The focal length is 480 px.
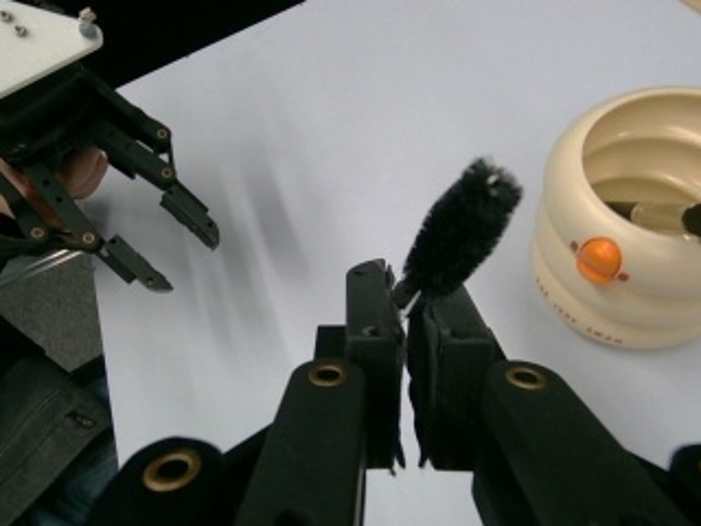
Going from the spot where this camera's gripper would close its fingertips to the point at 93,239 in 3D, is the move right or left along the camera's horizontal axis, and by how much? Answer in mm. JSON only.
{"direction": "left", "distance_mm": 140}

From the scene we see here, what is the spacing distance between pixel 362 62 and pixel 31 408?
0.402m

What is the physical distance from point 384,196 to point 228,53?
0.244 meters

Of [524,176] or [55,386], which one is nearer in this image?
[524,176]

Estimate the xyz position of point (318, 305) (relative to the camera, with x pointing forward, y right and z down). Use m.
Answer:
(0.313, -0.021, 0.028)

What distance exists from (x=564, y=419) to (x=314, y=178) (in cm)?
32.0

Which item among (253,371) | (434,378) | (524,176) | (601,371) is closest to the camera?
(434,378)

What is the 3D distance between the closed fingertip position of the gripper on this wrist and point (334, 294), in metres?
0.203

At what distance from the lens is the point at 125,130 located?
267 mm

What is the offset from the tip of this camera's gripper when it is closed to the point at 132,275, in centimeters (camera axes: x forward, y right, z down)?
(13.6, -12.3, 0.0)

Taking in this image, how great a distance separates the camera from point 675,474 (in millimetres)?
57

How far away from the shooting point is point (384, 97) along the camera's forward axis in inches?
15.38

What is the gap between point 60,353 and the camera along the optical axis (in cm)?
112.9

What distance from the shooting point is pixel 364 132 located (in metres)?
0.377

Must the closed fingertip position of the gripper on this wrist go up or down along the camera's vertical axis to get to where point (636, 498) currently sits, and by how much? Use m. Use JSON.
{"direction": "down", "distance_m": 0.018}

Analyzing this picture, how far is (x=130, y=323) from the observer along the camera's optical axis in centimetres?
34.1

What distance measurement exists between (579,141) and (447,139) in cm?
15.3

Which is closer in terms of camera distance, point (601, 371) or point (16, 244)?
point (601, 371)

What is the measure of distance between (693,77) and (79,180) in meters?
0.416

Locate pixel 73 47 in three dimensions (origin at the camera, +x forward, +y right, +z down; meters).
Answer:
(0.202, -0.118, -0.092)

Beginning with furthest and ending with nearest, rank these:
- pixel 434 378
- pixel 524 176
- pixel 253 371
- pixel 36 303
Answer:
pixel 36 303
pixel 524 176
pixel 253 371
pixel 434 378

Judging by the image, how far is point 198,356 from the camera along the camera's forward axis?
31.6cm

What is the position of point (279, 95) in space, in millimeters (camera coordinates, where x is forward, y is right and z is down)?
(420, -63, -148)

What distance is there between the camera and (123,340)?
1.099 feet

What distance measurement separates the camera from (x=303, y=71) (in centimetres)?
42.8

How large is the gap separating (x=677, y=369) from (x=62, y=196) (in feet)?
1.079

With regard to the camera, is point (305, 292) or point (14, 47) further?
point (305, 292)
